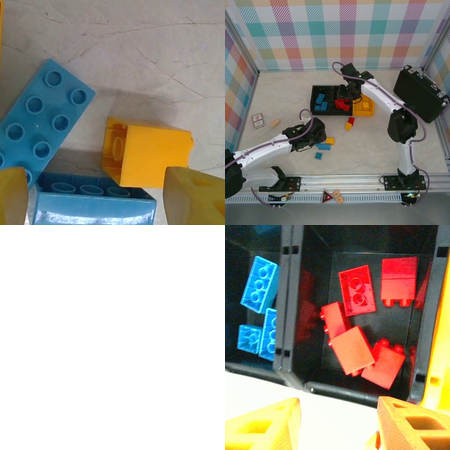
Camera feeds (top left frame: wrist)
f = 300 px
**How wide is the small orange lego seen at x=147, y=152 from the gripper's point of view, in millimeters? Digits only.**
32

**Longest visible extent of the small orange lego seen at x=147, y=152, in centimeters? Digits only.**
4.8

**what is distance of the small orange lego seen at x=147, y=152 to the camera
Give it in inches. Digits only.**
6.2

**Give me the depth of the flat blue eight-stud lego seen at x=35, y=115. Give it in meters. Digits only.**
0.152

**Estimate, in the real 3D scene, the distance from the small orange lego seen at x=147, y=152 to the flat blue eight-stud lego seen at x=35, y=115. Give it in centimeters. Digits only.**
6.1

